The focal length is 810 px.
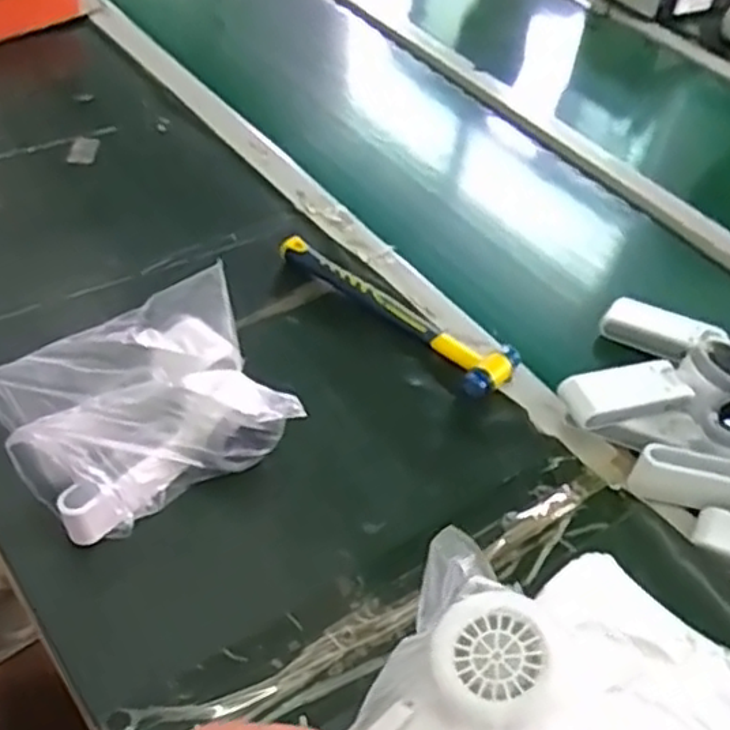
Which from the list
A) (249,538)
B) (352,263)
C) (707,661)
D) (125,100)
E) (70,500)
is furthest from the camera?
(125,100)

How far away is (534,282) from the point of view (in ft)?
5.126

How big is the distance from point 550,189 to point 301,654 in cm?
209.1

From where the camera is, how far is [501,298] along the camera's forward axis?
1591mm

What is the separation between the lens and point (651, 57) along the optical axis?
1.345 meters

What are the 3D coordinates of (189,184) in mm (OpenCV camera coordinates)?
(-179, -176, 852)

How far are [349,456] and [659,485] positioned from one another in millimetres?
234

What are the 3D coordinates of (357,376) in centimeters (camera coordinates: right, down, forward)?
(-0.7, 1.4, 69.1)

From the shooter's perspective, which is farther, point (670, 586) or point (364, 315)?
point (364, 315)

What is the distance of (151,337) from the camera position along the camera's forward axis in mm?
598

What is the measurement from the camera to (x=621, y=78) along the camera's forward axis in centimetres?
138.4

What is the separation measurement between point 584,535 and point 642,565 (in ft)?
0.144

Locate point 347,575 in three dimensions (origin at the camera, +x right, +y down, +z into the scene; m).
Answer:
(-0.012, 0.148, 0.542)

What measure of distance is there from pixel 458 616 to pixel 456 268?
1.264m

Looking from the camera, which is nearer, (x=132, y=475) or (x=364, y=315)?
(x=132, y=475)

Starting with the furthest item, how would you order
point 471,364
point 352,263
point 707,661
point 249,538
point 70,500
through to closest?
point 352,263
point 471,364
point 249,538
point 70,500
point 707,661

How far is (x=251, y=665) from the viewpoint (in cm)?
48.3

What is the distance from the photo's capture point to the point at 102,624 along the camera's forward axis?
0.497 meters

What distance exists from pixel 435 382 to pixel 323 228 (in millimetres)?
231

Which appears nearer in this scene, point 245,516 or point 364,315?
point 245,516

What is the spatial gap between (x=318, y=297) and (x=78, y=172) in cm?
30.5

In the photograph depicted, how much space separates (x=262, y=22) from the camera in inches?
67.53

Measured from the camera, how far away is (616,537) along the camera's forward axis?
57.5 cm
